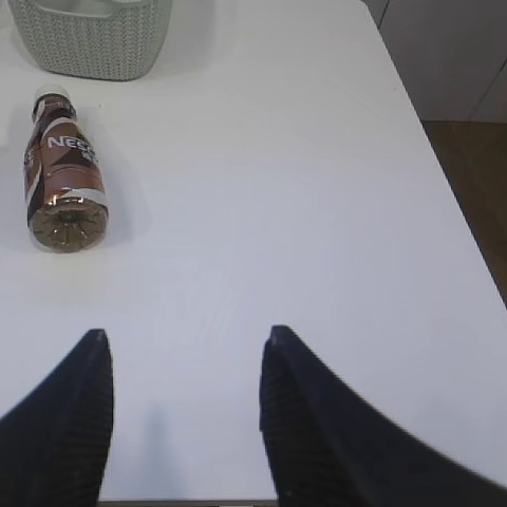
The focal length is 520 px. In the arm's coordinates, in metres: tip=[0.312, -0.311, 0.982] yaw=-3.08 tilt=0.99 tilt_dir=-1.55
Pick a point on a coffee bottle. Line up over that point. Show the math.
Coffee bottle: pixel (64, 185)
Going straight down, the gripper lands at: (157, 474)
Error right in the image ≈ -0.068 m
Error up in the image ≈ 0.181 m
Image right, in the arm's axes = (cos(yaw), sin(yaw)) = (cos(-3.08), sin(-3.08)) = (-0.998, -0.062)
Image up, in the arm's axes = (-sin(yaw), cos(yaw)) = (0.062, -0.998)
Move = error right * image right + error up * image up = -0.068 * (-0.998, -0.062) + 0.181 * (0.062, -0.998) = (0.079, -0.176) m
Target = tip + move = (0.312, -0.311) + (0.079, -0.176) = (0.391, -0.487) m
Distance to move = sqrt(0.079^2 + (-0.176)^2) = 0.193 m
Lined up already (within 0.02 m)? 0.193 >= 0.02, so no
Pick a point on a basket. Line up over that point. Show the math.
Basket: pixel (97, 39)
Going straight down, the gripper lands at: (157, 474)
Error right in the image ≈ -0.059 m
Error up in the image ≈ 0.371 m
Image right, in the arm's axes = (cos(yaw), sin(yaw)) = (cos(-3.08), sin(-3.08)) = (-0.998, -0.062)
Image up, in the arm's axes = (-sin(yaw), cos(yaw)) = (0.062, -0.998)
Move = error right * image right + error up * image up = -0.059 * (-0.998, -0.062) + 0.371 * (0.062, -0.998) = (0.082, -0.367) m
Target = tip + move = (0.312, -0.311) + (0.082, -0.367) = (0.394, -0.678) m
Distance to move = sqrt(0.082^2 + (-0.367)^2) = 0.376 m
Lined up already (within 0.02 m)? 0.376 >= 0.02, so no
